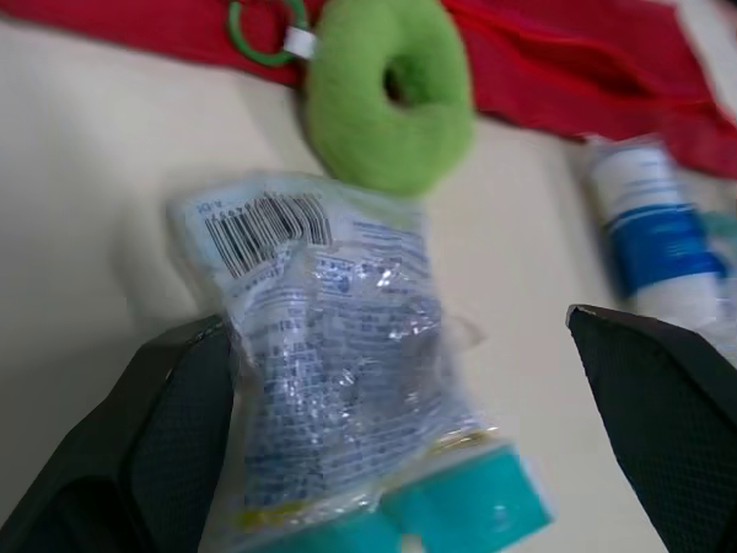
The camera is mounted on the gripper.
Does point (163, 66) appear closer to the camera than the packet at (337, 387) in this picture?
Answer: no
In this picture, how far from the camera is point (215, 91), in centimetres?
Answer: 12.9 centimetres
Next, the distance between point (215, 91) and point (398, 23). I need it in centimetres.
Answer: 5.7 centimetres
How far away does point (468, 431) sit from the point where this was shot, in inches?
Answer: 5.1 inches
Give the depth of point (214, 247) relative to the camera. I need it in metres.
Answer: 0.101 metres
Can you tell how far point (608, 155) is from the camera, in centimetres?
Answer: 22.3 centimetres
